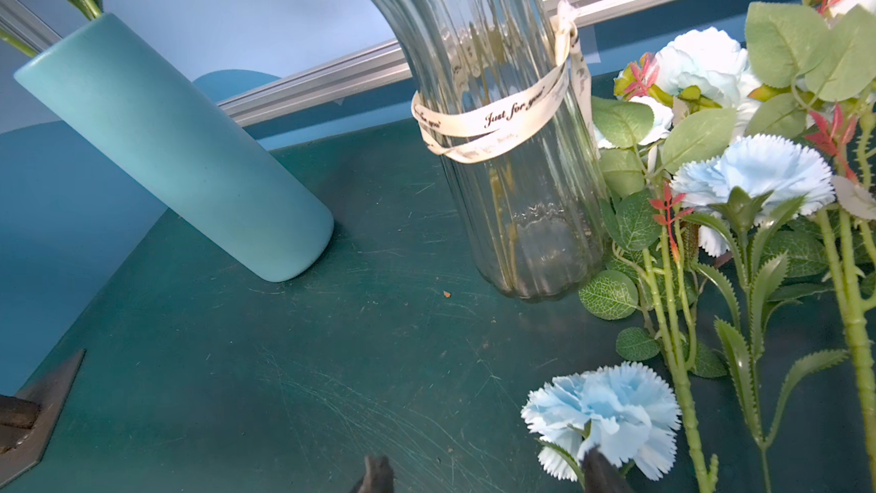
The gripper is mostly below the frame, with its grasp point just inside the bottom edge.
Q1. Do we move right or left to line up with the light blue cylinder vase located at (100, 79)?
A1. Left.

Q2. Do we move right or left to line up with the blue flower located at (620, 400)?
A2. Right.

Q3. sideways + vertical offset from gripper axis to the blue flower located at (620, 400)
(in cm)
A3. 6.3 cm to the right, 2.5 cm down.

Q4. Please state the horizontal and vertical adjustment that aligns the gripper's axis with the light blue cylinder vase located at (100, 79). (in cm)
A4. 25.9 cm to the left, 10.3 cm up.

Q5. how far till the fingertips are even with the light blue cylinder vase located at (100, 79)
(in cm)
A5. 19.8 cm.

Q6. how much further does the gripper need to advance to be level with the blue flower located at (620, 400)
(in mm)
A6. 57 mm.

